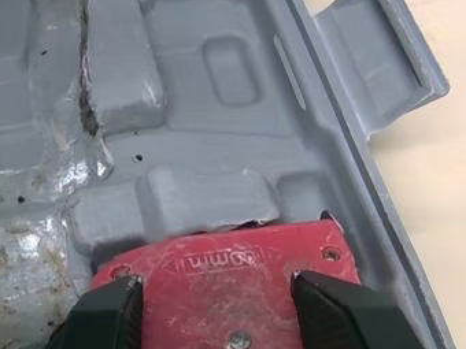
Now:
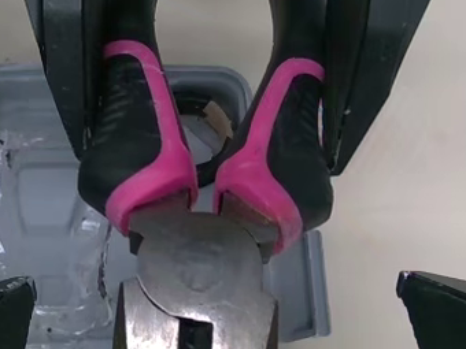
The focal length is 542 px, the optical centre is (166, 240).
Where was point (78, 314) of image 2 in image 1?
[60, 170]
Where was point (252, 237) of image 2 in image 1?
moved
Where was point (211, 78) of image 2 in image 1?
out of view
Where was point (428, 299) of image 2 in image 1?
on the gripper
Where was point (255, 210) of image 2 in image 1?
moved
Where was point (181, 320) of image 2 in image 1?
moved
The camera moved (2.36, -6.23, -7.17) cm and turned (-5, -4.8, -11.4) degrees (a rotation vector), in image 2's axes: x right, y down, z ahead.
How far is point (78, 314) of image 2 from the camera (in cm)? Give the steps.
Match in image 1: (60, 170)
Lens distortion: small
Without the rotation = (60, 170) rotated by (5, 4.8, 11.4) degrees = (125, 107)
Shift in y = 107 - 314 = -207 px
Pixels from centre = 107 - 240 = -133 px
Depth = (focal length * move down - pixels from centre * move ahead) / shift = (542 * (-6.23) - (-133) * (-7.17)) / (-207) = (-3376.66 - 953.61) / (-207) = -4330.27 / (-207) = 20.9 cm
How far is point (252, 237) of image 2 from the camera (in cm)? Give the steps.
Match in image 1: it moved, so can't triangulate
Estimated depth ~ 9.6 cm
